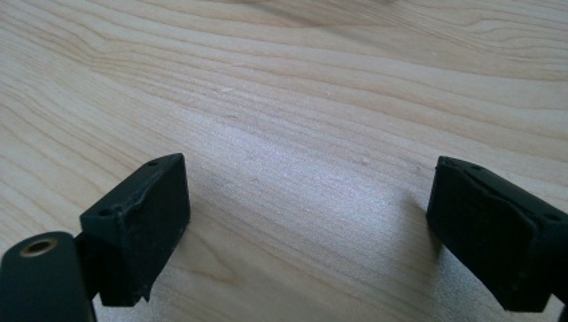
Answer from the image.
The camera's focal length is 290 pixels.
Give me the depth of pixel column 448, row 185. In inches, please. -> 3.1 in.
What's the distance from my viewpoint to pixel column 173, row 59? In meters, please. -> 0.133 m.
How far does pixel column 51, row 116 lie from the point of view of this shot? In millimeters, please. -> 119 mm.
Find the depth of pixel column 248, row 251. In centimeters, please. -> 9.5 cm.
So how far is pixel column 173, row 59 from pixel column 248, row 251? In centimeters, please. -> 9.3 cm.
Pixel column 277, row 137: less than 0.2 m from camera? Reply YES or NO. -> YES.
